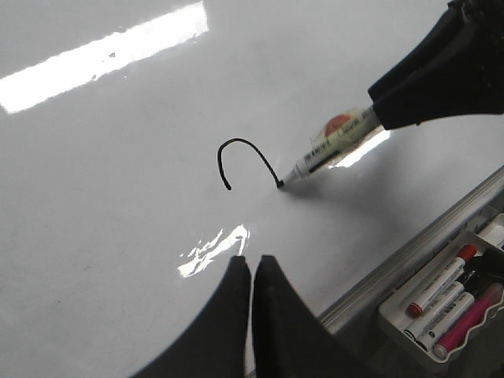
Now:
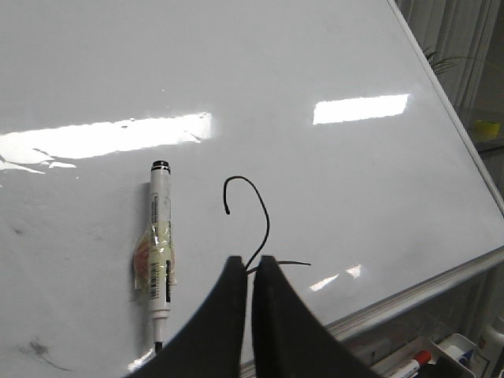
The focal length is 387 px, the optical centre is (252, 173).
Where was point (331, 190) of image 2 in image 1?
hidden
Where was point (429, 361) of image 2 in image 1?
[475, 254]
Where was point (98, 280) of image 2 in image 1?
[101, 313]
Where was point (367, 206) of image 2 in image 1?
hidden
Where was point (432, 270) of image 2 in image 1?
[475, 179]
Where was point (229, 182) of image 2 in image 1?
[223, 150]
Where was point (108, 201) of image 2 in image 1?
[86, 220]
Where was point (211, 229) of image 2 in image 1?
[214, 214]
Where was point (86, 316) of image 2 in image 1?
[99, 355]
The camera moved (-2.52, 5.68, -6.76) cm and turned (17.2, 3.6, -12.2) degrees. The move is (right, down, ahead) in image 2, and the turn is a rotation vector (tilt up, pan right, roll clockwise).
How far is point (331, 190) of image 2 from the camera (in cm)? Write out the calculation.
In image 1: hidden, so can't triangulate
Depth ~ 42.2 cm
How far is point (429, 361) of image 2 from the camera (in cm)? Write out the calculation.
In image 1: (475, 254)
Lens distortion: small
With the camera's turn undone = (475, 254) rotated by (-17.2, -3.6, 12.2) degrees = (434, 432)
Parallax in y = 432 - 361 = 71 px
Pixels from centre = 432 - 173 = 259 px
Depth = (focal length * move down - pixels from centre * move ahead) / parallax = (387 * 5.68 - 259 * (-6.76)) / 71 = (2198.16 - (-1750.84)) / 71 = 3949 / 71 = 55.6 cm
